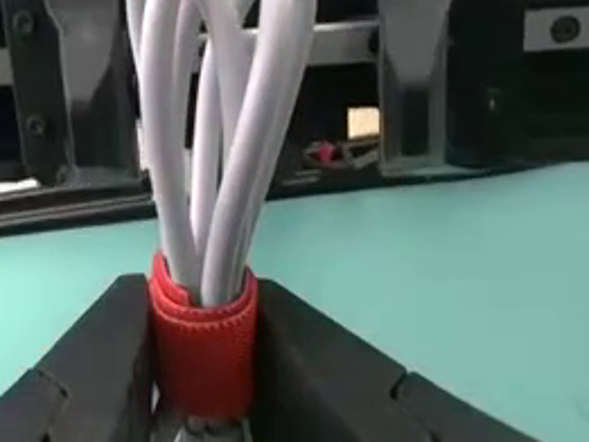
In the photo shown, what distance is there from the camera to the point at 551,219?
0.736m

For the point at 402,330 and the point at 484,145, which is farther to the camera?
the point at 402,330

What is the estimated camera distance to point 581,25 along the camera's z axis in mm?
188

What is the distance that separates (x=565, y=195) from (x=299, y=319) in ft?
2.396

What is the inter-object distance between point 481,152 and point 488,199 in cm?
61.4

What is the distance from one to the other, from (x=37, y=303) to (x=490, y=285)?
0.403 meters

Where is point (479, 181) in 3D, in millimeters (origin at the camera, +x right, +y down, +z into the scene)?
(185, -43, 818)

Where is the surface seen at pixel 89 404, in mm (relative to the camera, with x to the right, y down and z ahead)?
(-19, 17, 65)

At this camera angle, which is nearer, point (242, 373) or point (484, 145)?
point (242, 373)

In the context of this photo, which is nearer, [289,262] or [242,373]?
[242,373]

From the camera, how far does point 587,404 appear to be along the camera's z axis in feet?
1.722

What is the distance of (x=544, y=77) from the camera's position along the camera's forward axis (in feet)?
0.633

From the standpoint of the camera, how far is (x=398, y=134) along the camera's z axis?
7.01 inches

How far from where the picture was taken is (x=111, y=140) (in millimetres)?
173

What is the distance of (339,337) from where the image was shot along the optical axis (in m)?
0.088

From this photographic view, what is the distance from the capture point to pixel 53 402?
6.6 centimetres

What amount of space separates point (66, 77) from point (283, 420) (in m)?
0.116
